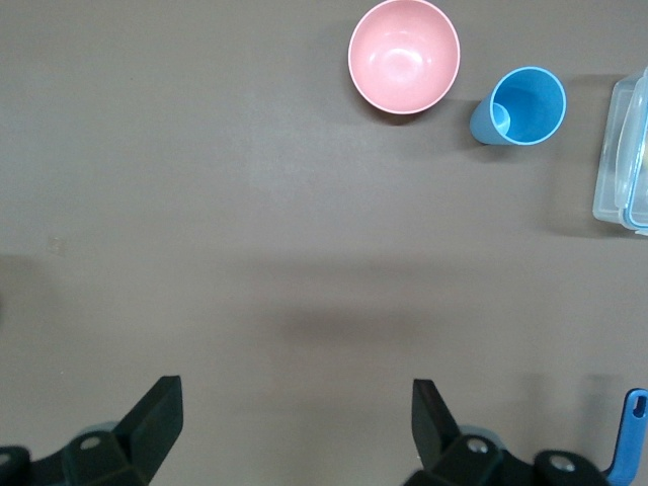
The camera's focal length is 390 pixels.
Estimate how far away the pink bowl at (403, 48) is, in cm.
47.4
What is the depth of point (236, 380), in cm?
58.7
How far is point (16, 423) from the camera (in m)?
0.603
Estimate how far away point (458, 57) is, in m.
0.473
